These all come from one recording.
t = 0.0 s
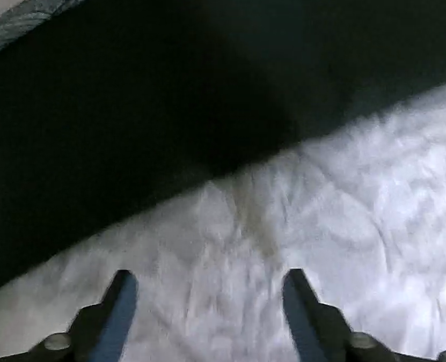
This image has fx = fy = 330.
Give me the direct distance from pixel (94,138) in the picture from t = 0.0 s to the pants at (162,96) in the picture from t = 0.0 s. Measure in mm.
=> 47 mm
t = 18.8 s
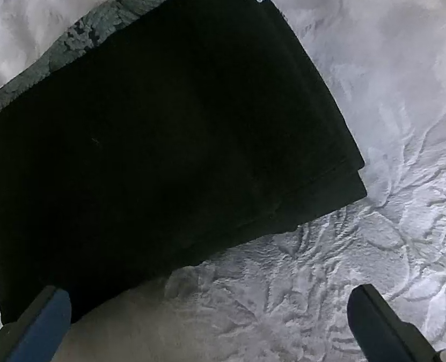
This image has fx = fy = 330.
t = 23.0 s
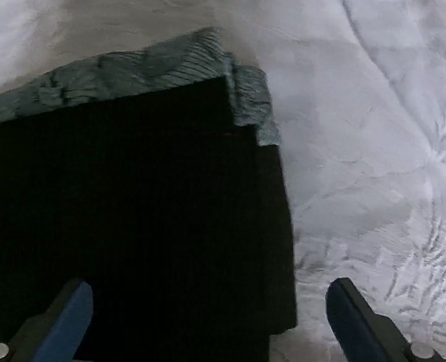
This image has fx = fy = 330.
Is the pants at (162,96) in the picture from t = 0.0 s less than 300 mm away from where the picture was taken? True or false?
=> true
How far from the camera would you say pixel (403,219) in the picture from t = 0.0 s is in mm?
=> 158 mm
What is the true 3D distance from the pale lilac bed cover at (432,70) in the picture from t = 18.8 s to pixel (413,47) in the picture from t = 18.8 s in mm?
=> 22 mm
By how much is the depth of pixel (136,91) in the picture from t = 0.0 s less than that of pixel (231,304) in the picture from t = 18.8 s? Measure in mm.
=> 34 mm
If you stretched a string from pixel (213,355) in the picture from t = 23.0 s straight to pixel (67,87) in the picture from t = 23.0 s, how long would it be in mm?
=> 189 mm
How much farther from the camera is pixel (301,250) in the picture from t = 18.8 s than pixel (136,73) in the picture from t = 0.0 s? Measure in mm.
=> 28 mm
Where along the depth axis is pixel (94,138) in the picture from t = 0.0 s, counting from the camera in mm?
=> 181 mm
